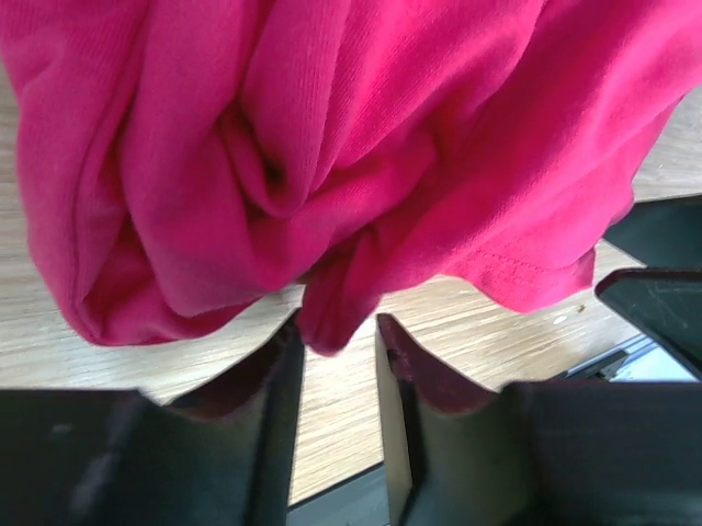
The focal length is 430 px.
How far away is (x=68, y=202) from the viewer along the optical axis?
0.264 feet

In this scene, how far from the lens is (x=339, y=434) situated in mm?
233

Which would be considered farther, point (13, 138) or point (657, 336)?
point (657, 336)

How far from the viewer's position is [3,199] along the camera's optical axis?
0.286 feet

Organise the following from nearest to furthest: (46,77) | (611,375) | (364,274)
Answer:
1. (46,77)
2. (364,274)
3. (611,375)

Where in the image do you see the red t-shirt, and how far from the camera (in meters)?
(329,143), 0.089 meters

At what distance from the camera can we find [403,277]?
0.372 feet

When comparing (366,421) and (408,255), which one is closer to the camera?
(408,255)

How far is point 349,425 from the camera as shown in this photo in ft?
0.765

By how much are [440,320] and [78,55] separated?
7.48 inches

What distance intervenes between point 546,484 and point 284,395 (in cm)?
6.4

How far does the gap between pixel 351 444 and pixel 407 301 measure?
4.13 inches

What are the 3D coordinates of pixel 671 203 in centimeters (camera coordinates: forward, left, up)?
(18.3, -13.7, 2.7)

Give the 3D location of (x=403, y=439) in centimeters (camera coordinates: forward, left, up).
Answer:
(7.5, -0.9, -3.0)

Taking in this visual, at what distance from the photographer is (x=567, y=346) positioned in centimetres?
39.7

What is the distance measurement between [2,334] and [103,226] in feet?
0.144

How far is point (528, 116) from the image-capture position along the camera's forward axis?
0.104 m

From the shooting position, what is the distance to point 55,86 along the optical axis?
71 millimetres
